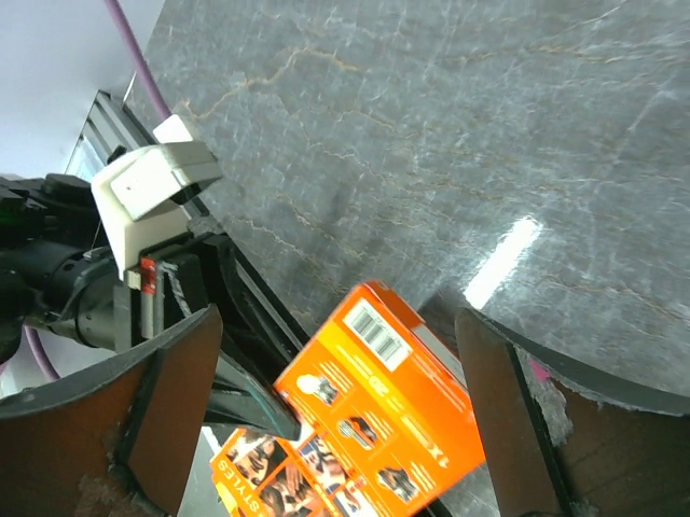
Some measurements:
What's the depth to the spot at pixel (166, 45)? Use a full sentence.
From the lens, the spot at pixel (166, 45) is about 51 centimeters away.
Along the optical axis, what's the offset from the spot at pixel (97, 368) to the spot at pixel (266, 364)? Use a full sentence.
Measured from the camera, the spot at pixel (266, 364) sits behind the spot at pixel (97, 368) by 17 centimeters.
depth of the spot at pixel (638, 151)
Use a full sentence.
The distance between the lens and the spot at pixel (638, 151) is 21 centimeters.
